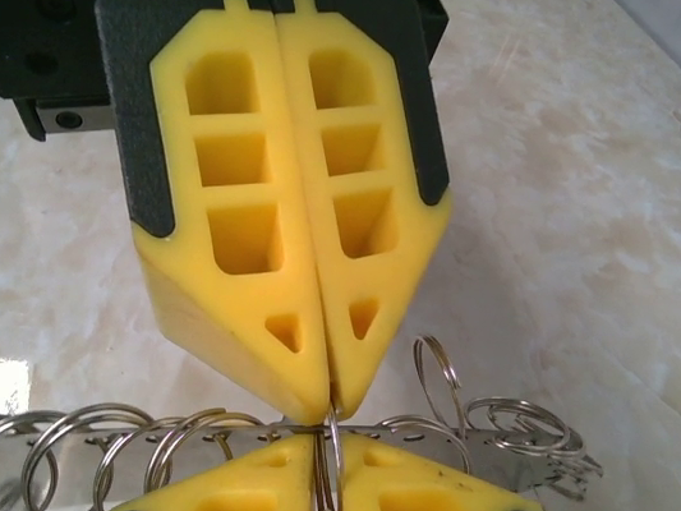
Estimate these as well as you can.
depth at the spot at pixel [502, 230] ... 372mm
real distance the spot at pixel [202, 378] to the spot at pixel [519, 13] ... 535mm
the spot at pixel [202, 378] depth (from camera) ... 271mm
